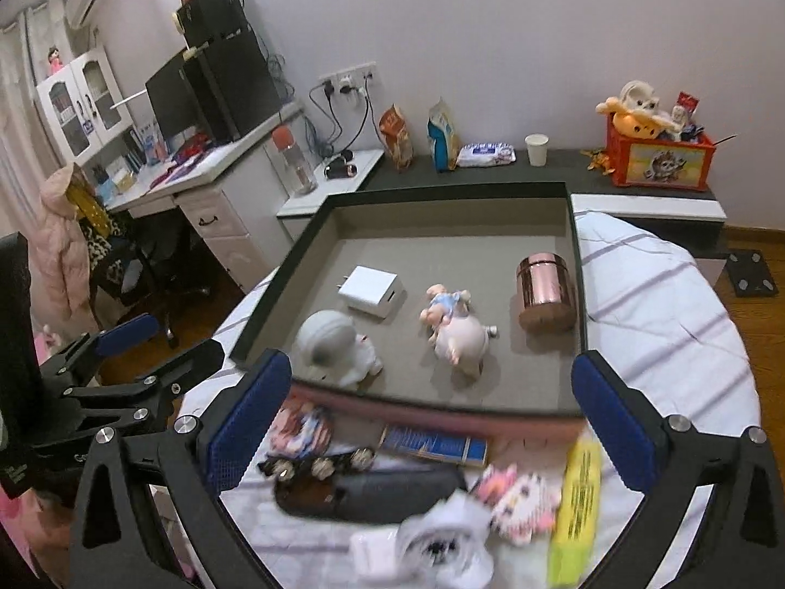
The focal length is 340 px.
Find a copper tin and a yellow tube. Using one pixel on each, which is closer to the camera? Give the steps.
Copper tin: pixel (545, 293), depth ≈ 24.1 cm
Yellow tube: pixel (577, 495), depth ≈ 15.9 cm
Compare the depths: 15.9 < 24.1
Closer: yellow tube
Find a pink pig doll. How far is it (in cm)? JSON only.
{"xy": [457, 332], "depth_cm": 23.3}
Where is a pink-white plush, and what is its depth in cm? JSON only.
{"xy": [517, 495], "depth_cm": 16.3}
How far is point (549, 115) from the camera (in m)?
1.026
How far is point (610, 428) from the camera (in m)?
0.075
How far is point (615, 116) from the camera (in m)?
0.776
